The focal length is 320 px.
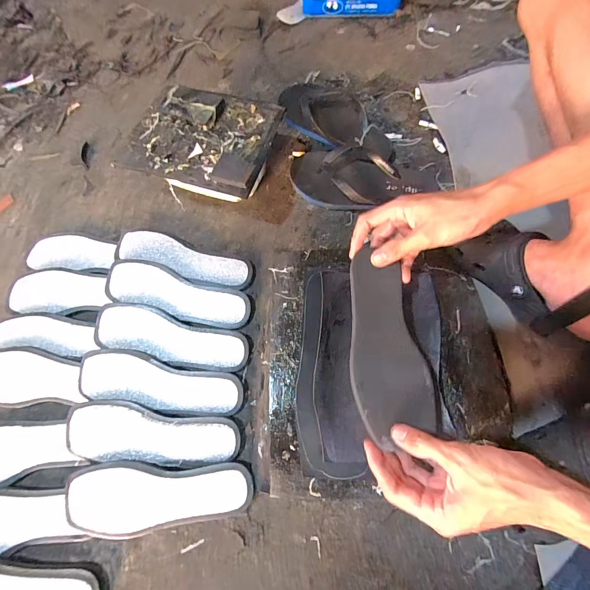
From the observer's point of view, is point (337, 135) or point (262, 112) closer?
point (262, 112)

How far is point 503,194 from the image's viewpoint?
335 mm

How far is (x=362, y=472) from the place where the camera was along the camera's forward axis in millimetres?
390

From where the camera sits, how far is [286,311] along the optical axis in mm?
464

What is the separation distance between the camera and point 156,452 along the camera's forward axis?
1.440ft

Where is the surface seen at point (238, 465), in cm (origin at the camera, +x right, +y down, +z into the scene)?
(-7.6, 23.0, 43.4)

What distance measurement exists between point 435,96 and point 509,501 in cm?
71.9

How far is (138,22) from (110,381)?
801 millimetres

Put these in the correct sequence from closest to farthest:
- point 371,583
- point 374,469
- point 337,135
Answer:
point 374,469 < point 371,583 < point 337,135

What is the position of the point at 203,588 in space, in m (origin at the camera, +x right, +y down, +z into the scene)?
(-0.113, 0.361, 0.397)

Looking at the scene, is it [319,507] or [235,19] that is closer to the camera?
[319,507]

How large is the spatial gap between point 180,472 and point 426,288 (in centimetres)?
42.0

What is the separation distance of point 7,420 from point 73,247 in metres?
0.284

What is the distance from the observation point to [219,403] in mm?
466

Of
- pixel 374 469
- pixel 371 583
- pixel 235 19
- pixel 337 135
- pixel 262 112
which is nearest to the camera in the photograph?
pixel 374 469

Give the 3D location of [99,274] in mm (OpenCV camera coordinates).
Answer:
(-327, -34, 541)

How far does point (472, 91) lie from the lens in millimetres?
656

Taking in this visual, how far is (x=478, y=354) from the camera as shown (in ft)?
1.413

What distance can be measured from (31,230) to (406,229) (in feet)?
2.151

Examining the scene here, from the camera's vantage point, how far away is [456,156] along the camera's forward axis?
58.0 cm

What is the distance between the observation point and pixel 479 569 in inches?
15.46

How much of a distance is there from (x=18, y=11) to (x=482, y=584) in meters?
1.463

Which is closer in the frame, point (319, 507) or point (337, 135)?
point (319, 507)
